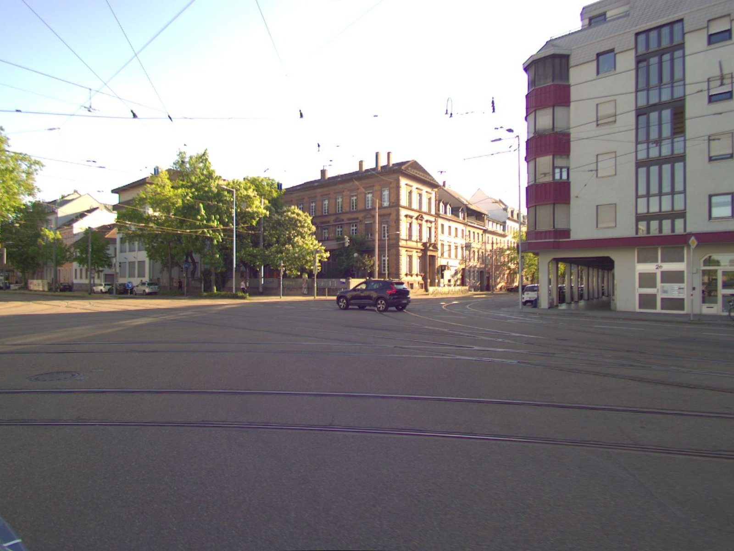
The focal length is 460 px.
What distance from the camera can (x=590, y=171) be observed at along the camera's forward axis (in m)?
26.5

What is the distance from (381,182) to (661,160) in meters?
38.1

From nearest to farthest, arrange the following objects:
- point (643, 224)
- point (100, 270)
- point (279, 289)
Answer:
1. point (643, 224)
2. point (279, 289)
3. point (100, 270)

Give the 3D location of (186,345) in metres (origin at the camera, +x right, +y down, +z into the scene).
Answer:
(-4.07, 1.52, 10.08)

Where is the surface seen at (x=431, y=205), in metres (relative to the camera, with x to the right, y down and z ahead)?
(9.22, -9.72, 66.58)

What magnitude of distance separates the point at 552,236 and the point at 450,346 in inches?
756

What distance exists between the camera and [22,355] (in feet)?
27.8

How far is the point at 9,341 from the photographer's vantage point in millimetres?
10272

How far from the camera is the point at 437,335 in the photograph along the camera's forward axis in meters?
12.3

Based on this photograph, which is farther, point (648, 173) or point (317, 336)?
point (648, 173)

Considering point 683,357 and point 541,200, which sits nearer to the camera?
point 683,357

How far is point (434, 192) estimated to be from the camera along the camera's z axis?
67408 mm

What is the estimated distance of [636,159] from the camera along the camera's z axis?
25038 mm

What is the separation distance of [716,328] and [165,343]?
650 inches

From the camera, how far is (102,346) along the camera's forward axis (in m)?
9.72

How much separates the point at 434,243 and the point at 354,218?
11876 millimetres

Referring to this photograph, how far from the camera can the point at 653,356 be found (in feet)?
30.3

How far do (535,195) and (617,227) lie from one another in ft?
15.2

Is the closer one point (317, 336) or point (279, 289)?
point (317, 336)

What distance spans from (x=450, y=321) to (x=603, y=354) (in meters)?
8.02

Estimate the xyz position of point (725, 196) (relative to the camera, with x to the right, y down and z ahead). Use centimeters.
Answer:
(1698, -365, 2290)

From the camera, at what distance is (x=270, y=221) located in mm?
58232

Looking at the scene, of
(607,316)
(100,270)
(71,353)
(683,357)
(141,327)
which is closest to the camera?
(71,353)
